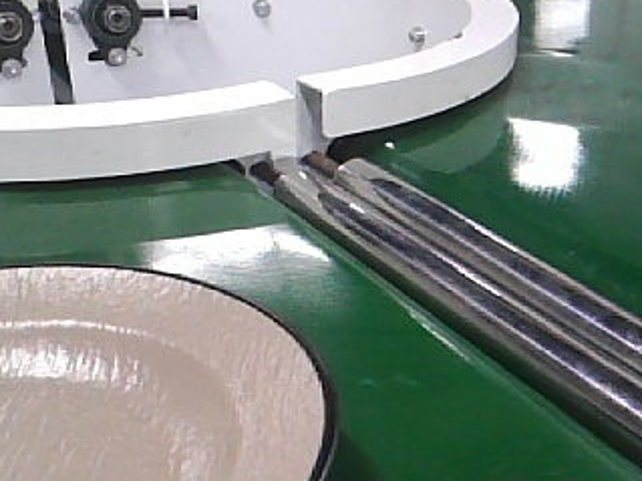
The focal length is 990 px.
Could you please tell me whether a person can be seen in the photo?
No, nobody is visible.

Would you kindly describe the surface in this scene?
It is a smooth, glossy green surface that reflects bright lights.

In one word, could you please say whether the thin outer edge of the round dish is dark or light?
Dark

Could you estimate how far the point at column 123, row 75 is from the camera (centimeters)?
112 cm from the camera.

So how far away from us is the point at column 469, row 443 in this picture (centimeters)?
The camera is 37 cm from the point at column 469, row 443.

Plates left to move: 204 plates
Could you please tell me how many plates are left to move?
204 plates

